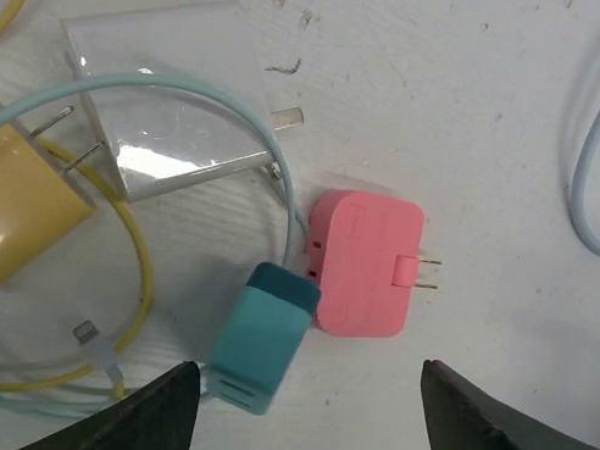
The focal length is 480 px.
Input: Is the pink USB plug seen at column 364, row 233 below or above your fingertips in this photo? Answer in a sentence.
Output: The pink USB plug seen at column 364, row 233 appears above the fingertips in the photo.
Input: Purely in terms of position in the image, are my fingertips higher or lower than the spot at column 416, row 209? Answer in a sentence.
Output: The fingertips are lower in the image.
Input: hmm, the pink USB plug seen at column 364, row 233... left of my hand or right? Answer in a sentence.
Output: To center on the pink USB plug seen at column 364, row 233, the arm must translate right.
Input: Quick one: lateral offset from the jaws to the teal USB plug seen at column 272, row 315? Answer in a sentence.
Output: Measured sideways from the fingers, the position of the teal USB plug seen at column 272, row 315 is 0.014 m to the left.
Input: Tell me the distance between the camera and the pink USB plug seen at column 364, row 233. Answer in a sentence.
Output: The range from the camera to the pink USB plug seen at column 364, row 233 is 0.206 m.
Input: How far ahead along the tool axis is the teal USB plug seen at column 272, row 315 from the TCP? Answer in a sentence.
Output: Moving straight along its axis, the tool tip reaches the level of the teal USB plug seen at column 272, row 315 after 0.019 m.
